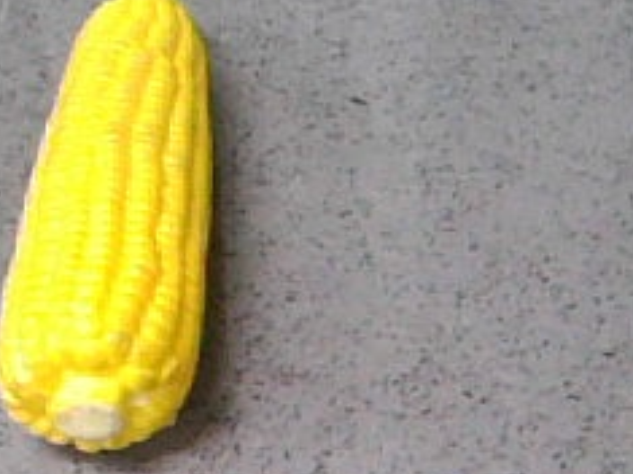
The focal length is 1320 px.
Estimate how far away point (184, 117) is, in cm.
36.5
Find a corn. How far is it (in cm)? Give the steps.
Pixel: (114, 224)
Endpoints: (24, 196), (215, 230)
Size in the image = sqrt((215 - 24)**2 + (230 - 196)**2) = 194 px
Physical size ~ 5.1 cm
Depth = focal length * physical size / size in the image = 1320 * 5.1 / 194 = 34.7 cm
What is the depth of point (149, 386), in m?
0.315
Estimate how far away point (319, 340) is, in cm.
36.2
